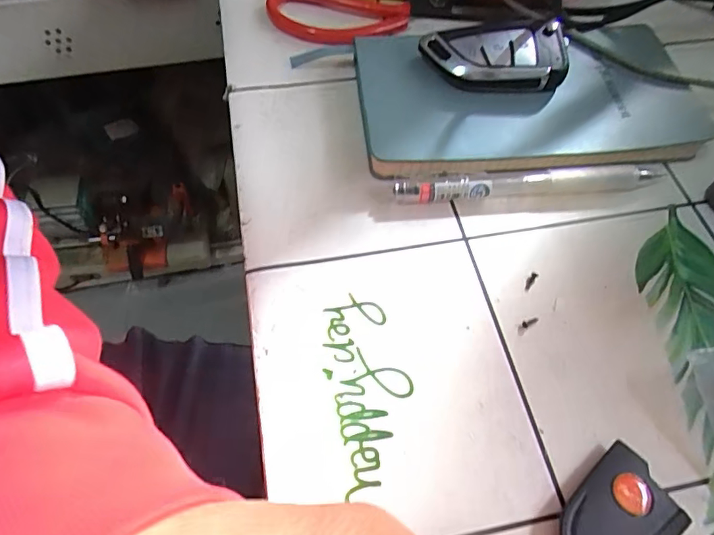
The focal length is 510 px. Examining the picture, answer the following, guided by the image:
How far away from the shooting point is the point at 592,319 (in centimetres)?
22.2

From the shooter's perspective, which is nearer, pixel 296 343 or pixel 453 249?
pixel 296 343

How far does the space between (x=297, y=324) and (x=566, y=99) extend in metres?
0.185

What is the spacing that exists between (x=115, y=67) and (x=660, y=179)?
631 millimetres

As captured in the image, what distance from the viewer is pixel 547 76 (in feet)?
0.867

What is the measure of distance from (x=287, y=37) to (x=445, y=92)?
11.5 centimetres

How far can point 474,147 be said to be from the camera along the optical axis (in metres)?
0.254

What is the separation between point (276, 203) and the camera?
25.0 centimetres

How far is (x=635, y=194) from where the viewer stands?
25.3 centimetres

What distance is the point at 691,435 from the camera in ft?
0.642

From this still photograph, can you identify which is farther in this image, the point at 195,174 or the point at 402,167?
the point at 195,174

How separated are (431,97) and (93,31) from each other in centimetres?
50.4

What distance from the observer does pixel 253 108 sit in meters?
0.287

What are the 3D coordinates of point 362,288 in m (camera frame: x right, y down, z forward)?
(0.002, 0.009, 0.225)

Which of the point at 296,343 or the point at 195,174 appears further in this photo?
the point at 195,174

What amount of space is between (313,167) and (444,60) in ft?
0.294

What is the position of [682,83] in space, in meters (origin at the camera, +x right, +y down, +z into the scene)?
(0.172, -0.097, 0.269)

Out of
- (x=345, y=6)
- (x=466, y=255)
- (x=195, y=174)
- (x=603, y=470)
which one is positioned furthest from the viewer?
(x=195, y=174)

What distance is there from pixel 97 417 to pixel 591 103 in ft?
0.867

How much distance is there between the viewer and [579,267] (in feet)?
0.767

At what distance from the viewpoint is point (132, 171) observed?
1.003 m

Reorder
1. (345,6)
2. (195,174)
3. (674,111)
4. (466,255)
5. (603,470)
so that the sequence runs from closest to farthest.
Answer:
(603,470) < (466,255) < (674,111) < (345,6) < (195,174)

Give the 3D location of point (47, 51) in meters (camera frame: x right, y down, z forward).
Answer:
(-0.368, -0.257, 0.604)
